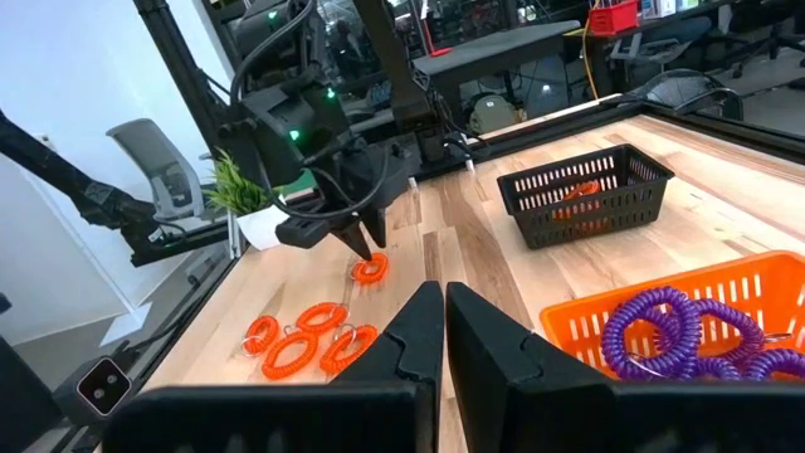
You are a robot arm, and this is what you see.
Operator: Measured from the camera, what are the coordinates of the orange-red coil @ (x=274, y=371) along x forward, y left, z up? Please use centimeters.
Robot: (37.6, 12.5, -13.4)
